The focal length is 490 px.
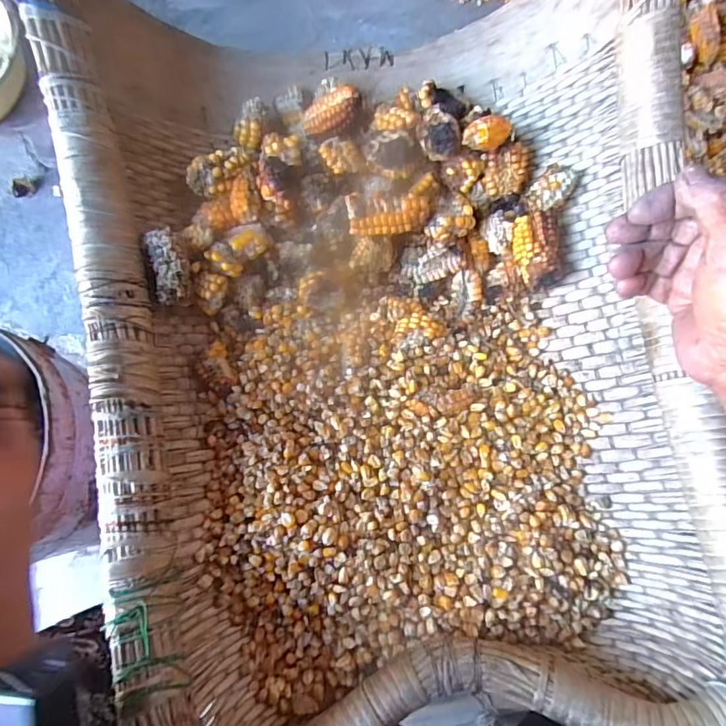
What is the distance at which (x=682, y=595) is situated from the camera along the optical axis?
11.62 inches

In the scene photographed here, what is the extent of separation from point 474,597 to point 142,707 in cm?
19.4

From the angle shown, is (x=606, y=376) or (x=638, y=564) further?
(x=606, y=376)

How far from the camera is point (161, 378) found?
13.39 inches

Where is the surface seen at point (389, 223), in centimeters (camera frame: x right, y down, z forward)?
(2.0, -10.2, 35.7)

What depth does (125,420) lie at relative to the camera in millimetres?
305

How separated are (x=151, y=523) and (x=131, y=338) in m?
0.118

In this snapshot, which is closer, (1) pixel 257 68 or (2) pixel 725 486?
(2) pixel 725 486

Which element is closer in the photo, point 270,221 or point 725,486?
point 725,486

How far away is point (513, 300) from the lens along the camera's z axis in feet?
1.262

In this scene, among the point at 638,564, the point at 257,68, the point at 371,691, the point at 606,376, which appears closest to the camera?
the point at 371,691

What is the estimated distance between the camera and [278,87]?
422mm

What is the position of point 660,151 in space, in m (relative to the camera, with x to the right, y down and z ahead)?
(0.201, -0.143, 0.330)

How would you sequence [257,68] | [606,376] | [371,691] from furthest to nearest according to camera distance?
1. [257,68]
2. [606,376]
3. [371,691]

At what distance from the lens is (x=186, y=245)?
1.147 ft

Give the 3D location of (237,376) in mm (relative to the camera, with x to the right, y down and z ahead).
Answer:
(-91, 10, 354)

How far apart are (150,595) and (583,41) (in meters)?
0.479

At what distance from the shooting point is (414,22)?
0.891 m

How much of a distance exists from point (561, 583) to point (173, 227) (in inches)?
14.65

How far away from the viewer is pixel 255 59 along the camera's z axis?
1.376ft

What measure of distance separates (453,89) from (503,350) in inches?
9.03

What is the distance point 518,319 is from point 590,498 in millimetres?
140

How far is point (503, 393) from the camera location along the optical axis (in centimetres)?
35.6
